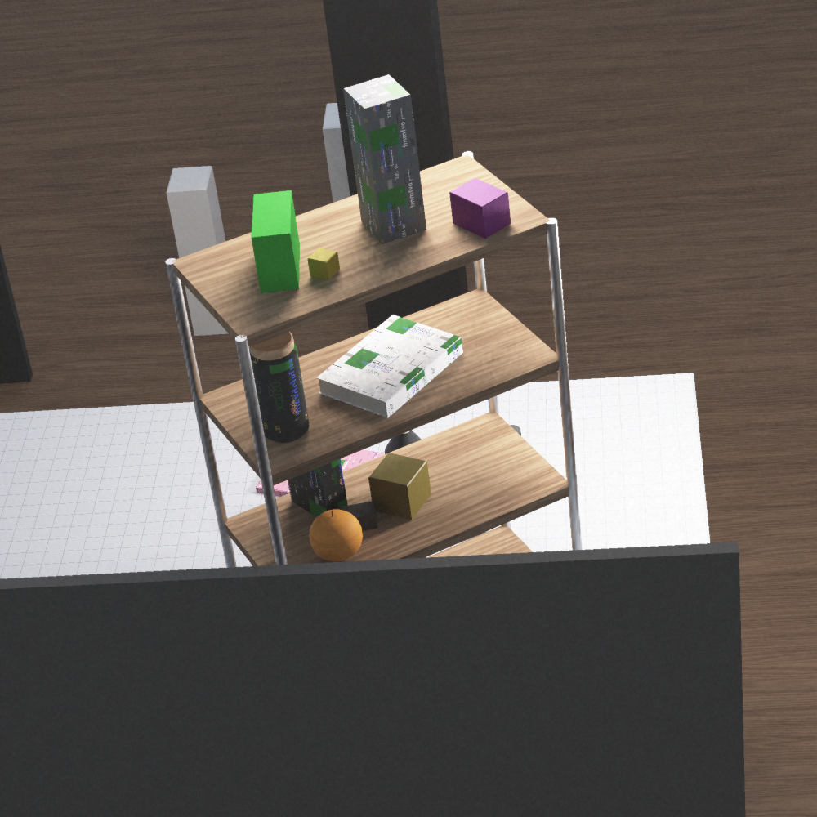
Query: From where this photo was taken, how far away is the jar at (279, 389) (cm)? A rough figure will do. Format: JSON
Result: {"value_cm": 295}
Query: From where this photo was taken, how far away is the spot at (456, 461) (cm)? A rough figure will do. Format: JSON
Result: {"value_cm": 331}
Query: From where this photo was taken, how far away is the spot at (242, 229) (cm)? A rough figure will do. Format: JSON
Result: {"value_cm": 626}
